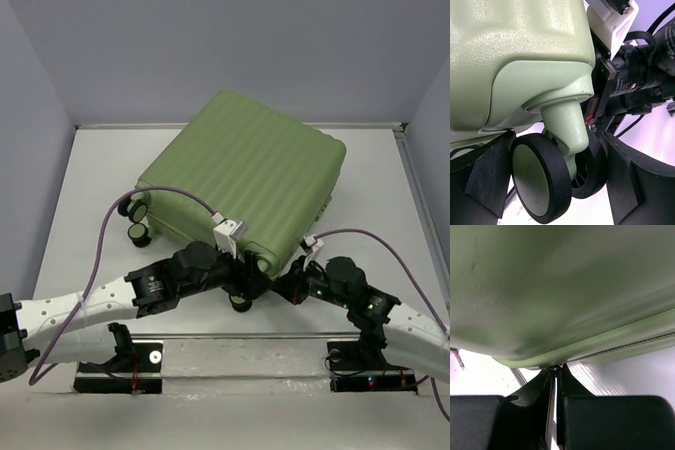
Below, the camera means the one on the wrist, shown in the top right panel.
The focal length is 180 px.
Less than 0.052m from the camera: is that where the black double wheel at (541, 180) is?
no
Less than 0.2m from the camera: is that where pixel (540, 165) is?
yes
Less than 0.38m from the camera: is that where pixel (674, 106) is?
no
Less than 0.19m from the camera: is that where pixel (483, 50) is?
yes
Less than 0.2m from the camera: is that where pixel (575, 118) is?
yes
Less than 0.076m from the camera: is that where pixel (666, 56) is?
no
